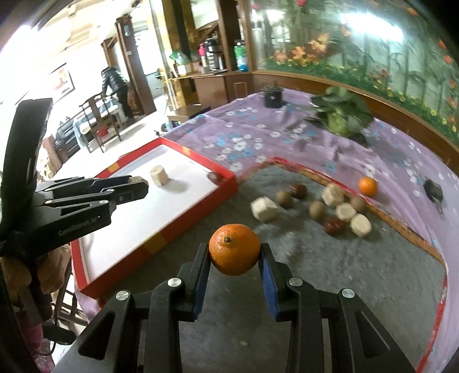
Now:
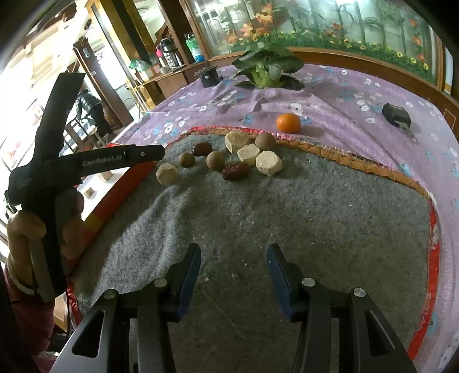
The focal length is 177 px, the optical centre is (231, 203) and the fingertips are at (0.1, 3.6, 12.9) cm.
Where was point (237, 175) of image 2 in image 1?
[337, 231]
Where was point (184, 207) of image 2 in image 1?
[290, 253]
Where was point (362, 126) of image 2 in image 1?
[412, 199]
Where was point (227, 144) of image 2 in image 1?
[327, 195]
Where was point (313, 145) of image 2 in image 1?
[386, 215]
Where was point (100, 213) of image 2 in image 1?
[167, 232]
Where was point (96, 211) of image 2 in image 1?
[165, 229]
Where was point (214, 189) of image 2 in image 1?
[315, 239]
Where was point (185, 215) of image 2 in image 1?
[291, 262]
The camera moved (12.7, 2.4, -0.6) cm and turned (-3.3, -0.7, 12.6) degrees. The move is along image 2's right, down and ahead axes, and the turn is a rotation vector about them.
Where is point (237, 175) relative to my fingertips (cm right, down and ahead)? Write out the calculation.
In image 1: (337, 231)
Lens distortion: too large to triangulate
Depth ≈ 18.9 cm
Right of the camera = (x - centre x) * depth / focal length = (237 - 231) * 18.9 / 177 = 0.6 cm
Down from the camera = (y - centre y) * depth / focal length = (175 - 203) * 18.9 / 177 = -3.0 cm
Offset = (right, down, depth) - fingertips = (0.6, -3.0, 18.9) - (0.1, 3.6, 12.9) = (0.5, -6.6, 6.0) cm
Is that point where the fingertips would close? no
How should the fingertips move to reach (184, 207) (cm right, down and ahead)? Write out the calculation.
In image 1: (290, 253)
Lens distortion: small
Without the rotation = (290, 253) rotated by (3.3, 0.7, -12.6) degrees = (300, 228)
Parallax in x = 300 - 184 = 116 px
Pixels from centre = 300 - 231 = 69 px
Depth = (focal length * move right - pixels from centre * move ahead) / parallax = (177 * 12.7 - 69 * (-0.6)) / 116 = (2247.9 - (-41.4)) / 116 = 2289.3 / 116 = 19.7 cm
Right of the camera = (x - centre x) * depth / focal length = (184 - 231) * 19.7 / 177 = -5.2 cm
Down from the camera = (y - centre y) * depth / focal length = (207 - 203) * 19.7 / 177 = 0.4 cm
Offset = (right, down, depth) - fingertips = (-5.2, 0.4, 19.7) - (0.1, 3.6, 12.9) = (-5.3, -3.2, 6.8) cm
Is that point where the fingertips would close? no
